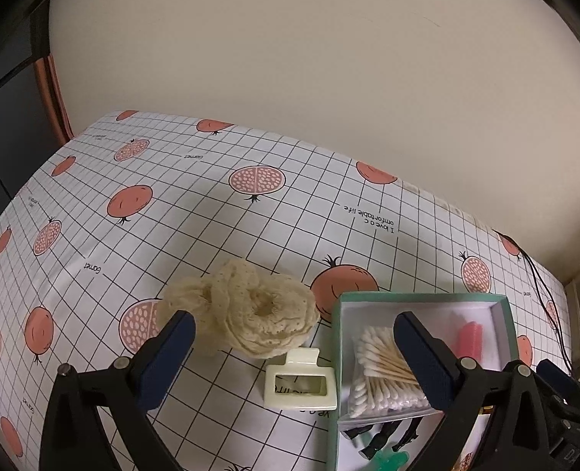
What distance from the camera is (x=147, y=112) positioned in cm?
41.7

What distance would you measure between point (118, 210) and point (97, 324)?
5.99 inches

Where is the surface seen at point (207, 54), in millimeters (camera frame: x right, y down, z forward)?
(-167, -371, 351)

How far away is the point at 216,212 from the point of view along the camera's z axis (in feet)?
0.846

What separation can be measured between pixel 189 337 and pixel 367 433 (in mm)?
163

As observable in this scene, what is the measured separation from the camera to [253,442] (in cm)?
12.7

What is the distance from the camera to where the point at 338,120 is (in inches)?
14.11

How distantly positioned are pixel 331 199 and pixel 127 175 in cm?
30.5

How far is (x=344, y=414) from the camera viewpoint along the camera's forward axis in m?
0.130

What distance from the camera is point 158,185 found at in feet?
0.916

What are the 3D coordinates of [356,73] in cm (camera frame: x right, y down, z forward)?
(10.2, -25.4, 29.3)

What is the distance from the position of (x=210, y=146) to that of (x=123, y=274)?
0.232 m

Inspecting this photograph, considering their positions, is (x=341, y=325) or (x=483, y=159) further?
(x=483, y=159)

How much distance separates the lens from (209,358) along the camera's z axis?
0.544 feet

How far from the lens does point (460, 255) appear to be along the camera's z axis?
256 mm

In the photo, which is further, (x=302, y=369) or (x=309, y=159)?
(x=309, y=159)

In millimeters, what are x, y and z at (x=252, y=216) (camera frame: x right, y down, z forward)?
(-42, -21, 259)

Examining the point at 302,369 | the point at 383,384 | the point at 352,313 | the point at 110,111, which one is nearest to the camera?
the point at 383,384

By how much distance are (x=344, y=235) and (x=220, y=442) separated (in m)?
0.237

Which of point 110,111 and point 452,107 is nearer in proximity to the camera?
point 452,107

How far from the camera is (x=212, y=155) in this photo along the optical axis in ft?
1.063

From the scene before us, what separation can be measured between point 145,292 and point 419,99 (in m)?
0.438

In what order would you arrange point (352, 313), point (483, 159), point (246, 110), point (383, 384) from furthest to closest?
1. point (246, 110)
2. point (483, 159)
3. point (352, 313)
4. point (383, 384)
